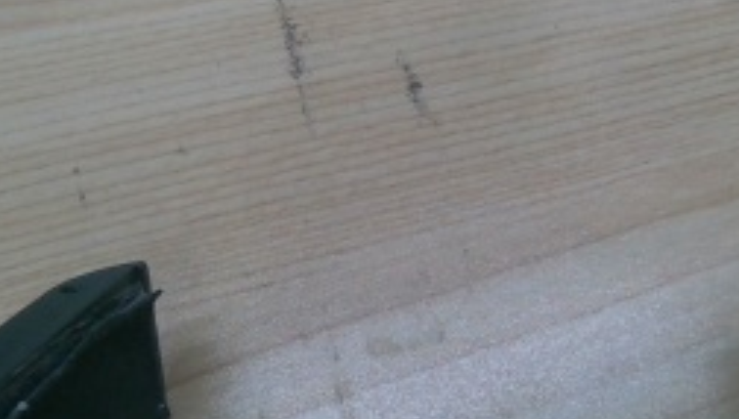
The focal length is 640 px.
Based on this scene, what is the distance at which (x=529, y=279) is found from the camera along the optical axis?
105mm

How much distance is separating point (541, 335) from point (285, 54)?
75 mm

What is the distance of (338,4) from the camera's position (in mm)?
139

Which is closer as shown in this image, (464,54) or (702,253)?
(702,253)

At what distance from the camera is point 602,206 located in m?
0.11

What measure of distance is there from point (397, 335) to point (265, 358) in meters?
0.02

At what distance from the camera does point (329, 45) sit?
13.3 cm

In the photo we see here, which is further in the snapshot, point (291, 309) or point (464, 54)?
point (464, 54)

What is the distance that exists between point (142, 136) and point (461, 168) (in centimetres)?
6.1

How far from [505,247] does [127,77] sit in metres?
0.08

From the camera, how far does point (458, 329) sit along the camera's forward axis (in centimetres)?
10.1

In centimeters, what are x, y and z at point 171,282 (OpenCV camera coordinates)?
(-3.3, 1.2, 10.8)

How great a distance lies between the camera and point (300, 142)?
0.398 ft

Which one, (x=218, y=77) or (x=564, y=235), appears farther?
(x=218, y=77)

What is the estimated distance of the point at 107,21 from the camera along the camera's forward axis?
0.14 metres

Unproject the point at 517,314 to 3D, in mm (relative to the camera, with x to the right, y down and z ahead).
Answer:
(24, 17, 102)

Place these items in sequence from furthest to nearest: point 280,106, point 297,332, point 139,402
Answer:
point 280,106 > point 297,332 > point 139,402

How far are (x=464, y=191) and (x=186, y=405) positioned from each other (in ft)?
0.19

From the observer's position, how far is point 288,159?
0.12 metres

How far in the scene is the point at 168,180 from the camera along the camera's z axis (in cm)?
11.9

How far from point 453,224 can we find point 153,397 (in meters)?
0.06

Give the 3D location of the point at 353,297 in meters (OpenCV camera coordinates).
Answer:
(-0.003, 0.015, 0.105)

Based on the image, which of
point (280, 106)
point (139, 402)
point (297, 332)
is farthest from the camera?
point (280, 106)
